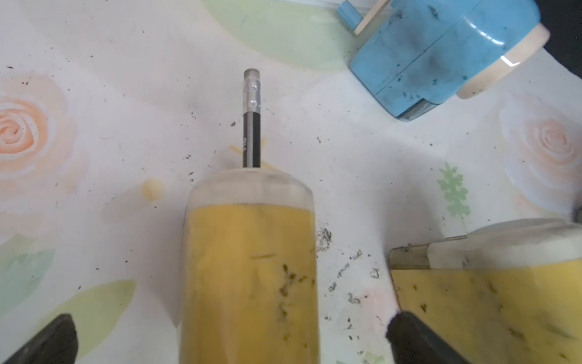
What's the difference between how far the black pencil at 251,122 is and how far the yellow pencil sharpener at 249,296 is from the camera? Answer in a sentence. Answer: Behind the yellow pencil sharpener at 249,296, at a greater camera distance, sits the black pencil at 251,122, by 3.7 cm.
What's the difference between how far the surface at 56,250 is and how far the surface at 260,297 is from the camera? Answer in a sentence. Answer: Behind the surface at 260,297, at a greater camera distance, sits the surface at 56,250, by 5.3 cm.
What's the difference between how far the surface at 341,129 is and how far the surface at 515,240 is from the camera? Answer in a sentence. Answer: Behind the surface at 515,240, at a greater camera distance, sits the surface at 341,129, by 8.0 cm.
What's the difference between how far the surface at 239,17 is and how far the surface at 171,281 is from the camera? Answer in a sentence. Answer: Behind the surface at 171,281, at a greater camera distance, sits the surface at 239,17, by 5.6 cm.
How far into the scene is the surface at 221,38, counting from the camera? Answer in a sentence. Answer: Looking through the camera, the surface at 221,38 is about 21.2 cm away.
